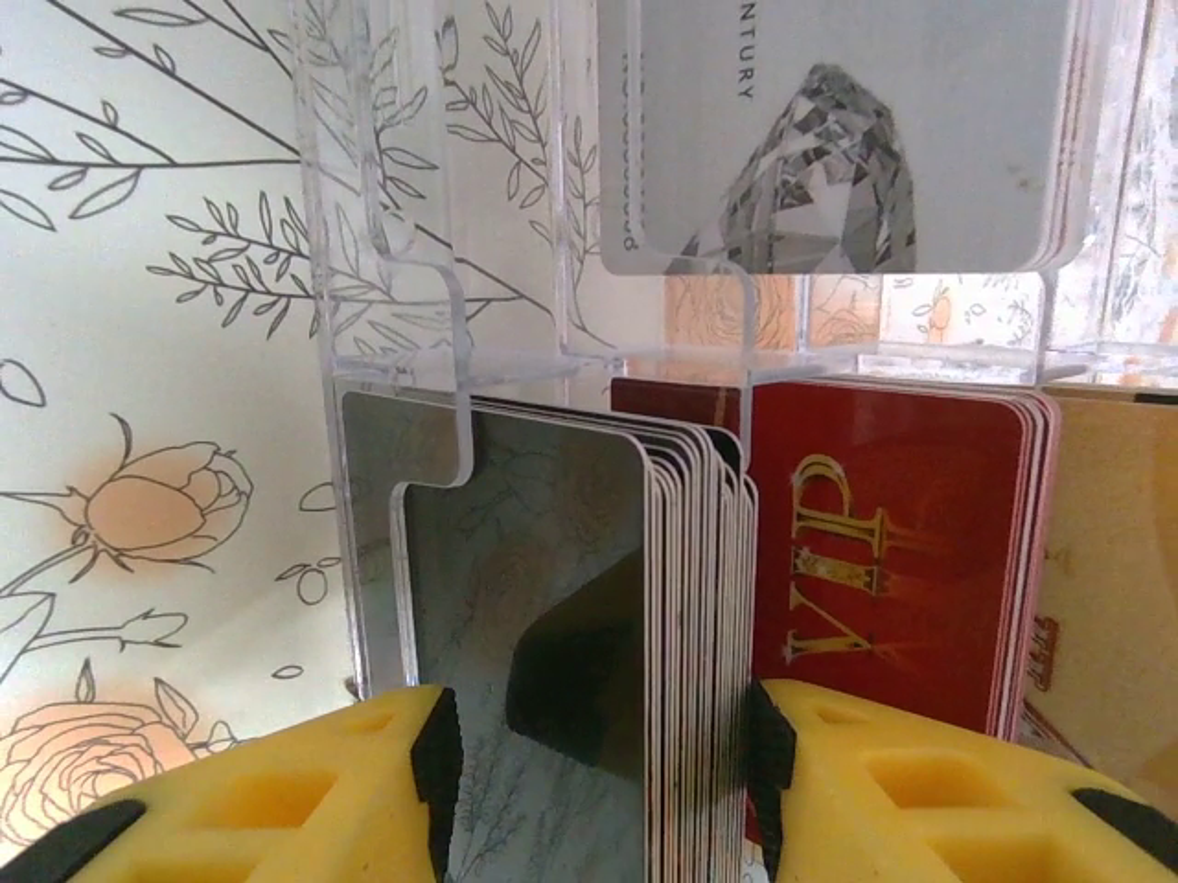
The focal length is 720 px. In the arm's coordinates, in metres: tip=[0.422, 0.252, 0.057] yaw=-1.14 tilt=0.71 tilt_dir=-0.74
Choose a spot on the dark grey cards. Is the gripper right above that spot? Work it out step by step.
Dark grey cards: pixel (532, 626)
Spot straight below the gripper: (603, 714)
Offset right in the picture ~ -0.009 m
Offset up in the picture ~ 0.015 m
Picture right, in the arm's axes = (cos(yaw), sin(yaw)) = (cos(-1.14), sin(-1.14)) = (0.418, -0.909)
Picture up, in the arm's axes = (-sin(yaw), cos(yaw)) = (0.909, 0.418)
Move = offset right * picture right + offset up * picture up = -0.009 * (0.418, -0.909) + 0.015 * (0.909, 0.418) = (0.010, 0.014) m
New position = tip + move = (0.422, 0.252) + (0.010, 0.014) = (0.432, 0.266) m
Distance to move = sqrt(0.010**2 + 0.014**2) = 0.017 m
Lined up (within 0.02 m)? 0.017 < 0.02, so yes
